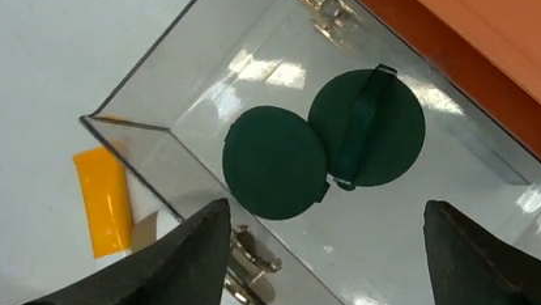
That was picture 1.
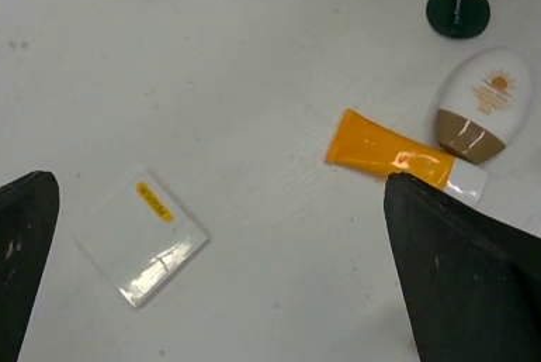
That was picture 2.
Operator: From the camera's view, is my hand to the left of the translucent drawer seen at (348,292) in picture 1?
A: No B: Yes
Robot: B
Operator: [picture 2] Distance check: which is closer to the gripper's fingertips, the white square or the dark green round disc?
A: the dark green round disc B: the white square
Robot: B
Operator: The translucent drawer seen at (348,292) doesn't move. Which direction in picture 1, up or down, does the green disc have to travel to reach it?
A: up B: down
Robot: B
